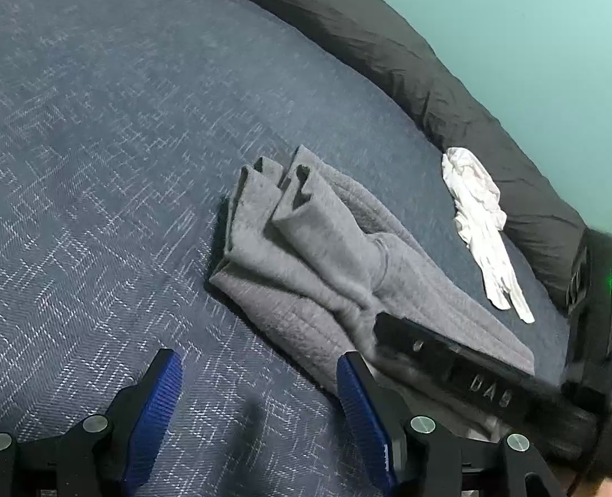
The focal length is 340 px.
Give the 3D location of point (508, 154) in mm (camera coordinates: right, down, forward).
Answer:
(625, -284, 887)

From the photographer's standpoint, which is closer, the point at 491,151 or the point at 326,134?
the point at 326,134

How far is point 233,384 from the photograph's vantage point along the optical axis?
0.163 meters

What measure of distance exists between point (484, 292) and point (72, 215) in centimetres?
58.3

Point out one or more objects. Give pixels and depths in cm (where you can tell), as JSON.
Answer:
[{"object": "crumpled white garment", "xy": [480, 219]}, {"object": "long dark grey pillow", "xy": [369, 29], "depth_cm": 67.7}, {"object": "grey sweatshirt", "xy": [313, 269], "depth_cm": 19.0}, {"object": "blue bedspread", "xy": [5, 163], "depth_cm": 12.9}]

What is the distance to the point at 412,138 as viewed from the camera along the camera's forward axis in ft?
2.372

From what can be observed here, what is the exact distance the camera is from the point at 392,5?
0.854 m

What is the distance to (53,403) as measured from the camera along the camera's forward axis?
9.9 centimetres

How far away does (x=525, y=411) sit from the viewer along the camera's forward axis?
0.107 meters

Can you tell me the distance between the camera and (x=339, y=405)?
0.202 metres

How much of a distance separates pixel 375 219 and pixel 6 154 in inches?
10.68

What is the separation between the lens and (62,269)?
13.0 centimetres

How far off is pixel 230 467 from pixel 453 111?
35.18 inches

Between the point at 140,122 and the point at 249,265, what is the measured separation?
0.144 metres

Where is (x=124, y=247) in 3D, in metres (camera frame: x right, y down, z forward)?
(-0.093, -0.001, 0.161)

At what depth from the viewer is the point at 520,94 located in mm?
920

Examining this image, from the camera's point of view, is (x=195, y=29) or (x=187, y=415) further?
(x=195, y=29)

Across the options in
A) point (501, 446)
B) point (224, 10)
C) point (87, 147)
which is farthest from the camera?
point (224, 10)
